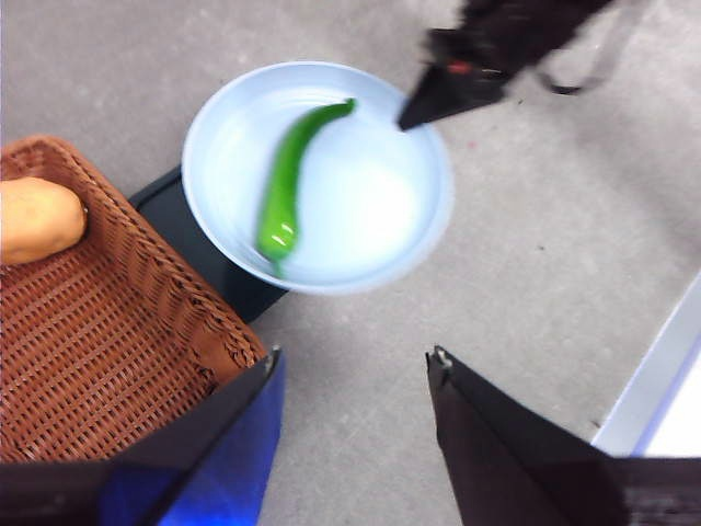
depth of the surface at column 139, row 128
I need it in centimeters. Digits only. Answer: 50.8
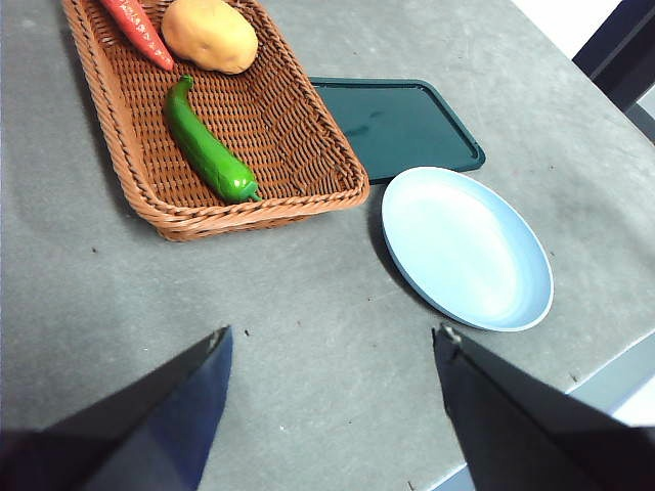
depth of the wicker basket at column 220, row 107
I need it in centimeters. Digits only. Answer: 45.5
